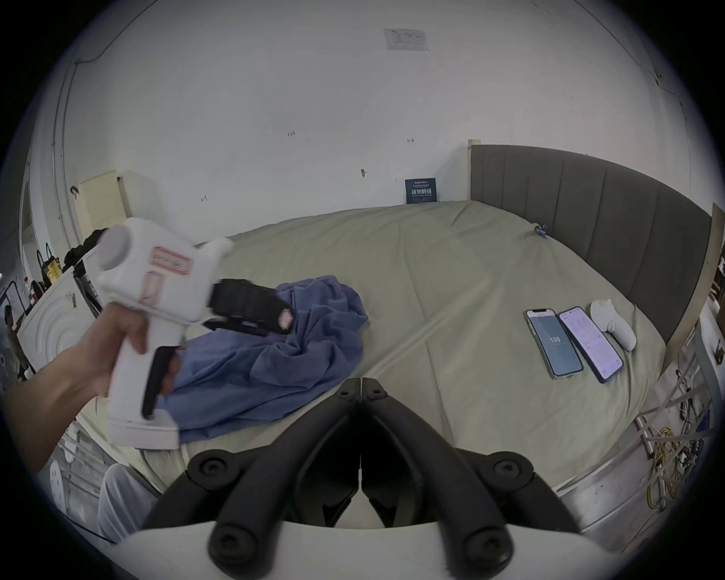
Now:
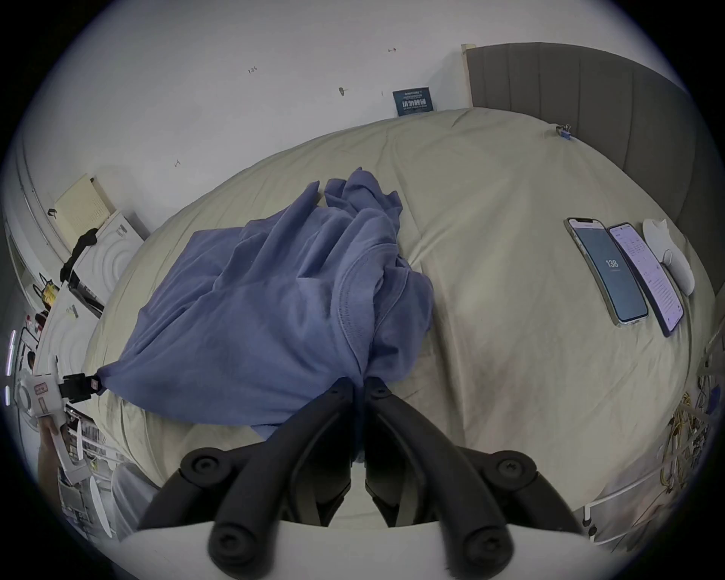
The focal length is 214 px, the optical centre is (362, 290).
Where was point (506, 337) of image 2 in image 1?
[473, 386]
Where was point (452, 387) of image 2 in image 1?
[442, 412]
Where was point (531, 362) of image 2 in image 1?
[489, 400]
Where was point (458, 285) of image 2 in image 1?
[447, 356]
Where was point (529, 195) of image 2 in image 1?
[501, 294]
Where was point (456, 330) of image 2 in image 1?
[445, 381]
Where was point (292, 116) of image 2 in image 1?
[317, 186]
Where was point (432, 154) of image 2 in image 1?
[435, 255]
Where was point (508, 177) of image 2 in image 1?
[488, 280]
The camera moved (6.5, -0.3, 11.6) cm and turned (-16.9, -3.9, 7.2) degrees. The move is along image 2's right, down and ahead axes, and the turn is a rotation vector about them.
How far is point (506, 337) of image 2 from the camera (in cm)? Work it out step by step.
Same point in image 1: (473, 386)
Lens distortion: too large to triangulate
Depth: about 13.7 cm
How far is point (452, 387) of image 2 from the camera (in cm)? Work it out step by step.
Same point in image 1: (442, 412)
Lens distortion: too large to triangulate
Depth: about 12.9 cm
